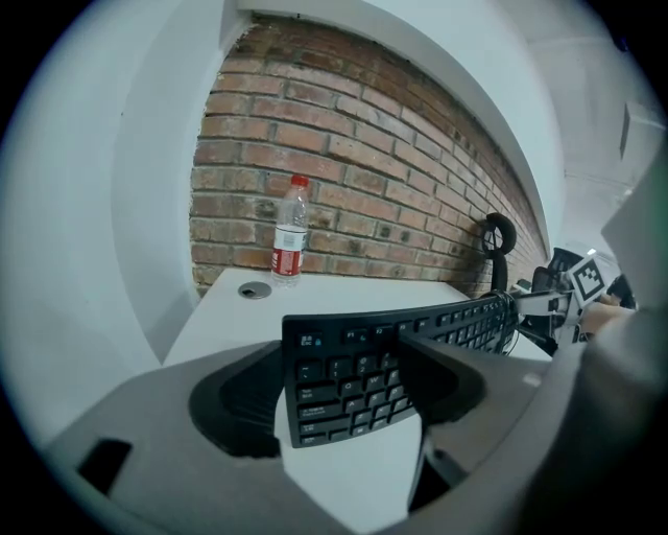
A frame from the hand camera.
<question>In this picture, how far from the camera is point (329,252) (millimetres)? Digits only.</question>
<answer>411</answer>
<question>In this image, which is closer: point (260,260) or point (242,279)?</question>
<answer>point (242,279)</answer>
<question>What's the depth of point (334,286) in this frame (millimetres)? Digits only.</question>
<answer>383</answer>
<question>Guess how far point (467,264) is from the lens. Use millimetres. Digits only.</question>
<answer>637</answer>
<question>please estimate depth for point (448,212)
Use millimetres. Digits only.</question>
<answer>486</answer>
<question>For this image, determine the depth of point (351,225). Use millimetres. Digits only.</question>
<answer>400</answer>
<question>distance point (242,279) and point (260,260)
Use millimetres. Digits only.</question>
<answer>68</answer>
